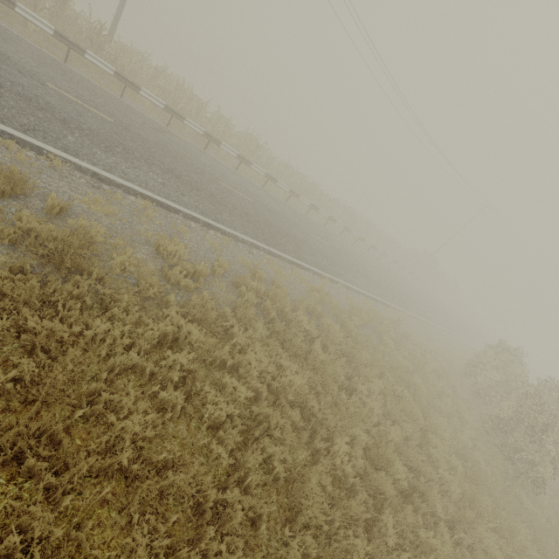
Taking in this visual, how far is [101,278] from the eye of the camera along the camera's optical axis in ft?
16.0

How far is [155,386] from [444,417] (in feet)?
33.4

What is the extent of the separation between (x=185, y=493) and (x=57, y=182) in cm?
636

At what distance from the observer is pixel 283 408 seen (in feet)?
17.7

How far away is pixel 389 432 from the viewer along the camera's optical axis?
7410mm

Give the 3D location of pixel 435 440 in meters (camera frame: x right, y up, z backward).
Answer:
(4.35, -4.49, -7.79)

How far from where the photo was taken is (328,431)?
19.5ft

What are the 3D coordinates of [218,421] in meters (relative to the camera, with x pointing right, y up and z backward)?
(-0.95, -2.23, -4.39)

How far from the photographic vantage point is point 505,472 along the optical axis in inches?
396

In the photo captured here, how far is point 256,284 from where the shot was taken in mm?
7980

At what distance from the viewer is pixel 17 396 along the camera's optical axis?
10.6 ft

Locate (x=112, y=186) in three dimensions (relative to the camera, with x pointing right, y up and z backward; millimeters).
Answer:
(-4201, 2336, -7020)

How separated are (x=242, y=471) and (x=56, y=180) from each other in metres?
6.70

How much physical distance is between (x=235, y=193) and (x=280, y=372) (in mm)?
8602

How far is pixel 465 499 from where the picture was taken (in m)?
6.95

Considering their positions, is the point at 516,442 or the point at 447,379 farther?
the point at 447,379

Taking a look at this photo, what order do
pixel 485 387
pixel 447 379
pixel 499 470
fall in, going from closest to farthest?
pixel 499 470, pixel 447 379, pixel 485 387

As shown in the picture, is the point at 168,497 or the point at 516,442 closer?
the point at 168,497

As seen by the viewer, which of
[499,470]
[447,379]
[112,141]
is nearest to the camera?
[112,141]

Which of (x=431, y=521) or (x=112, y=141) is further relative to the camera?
(x=112, y=141)

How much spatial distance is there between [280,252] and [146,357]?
7.11m

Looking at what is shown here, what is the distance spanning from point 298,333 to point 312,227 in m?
10.8
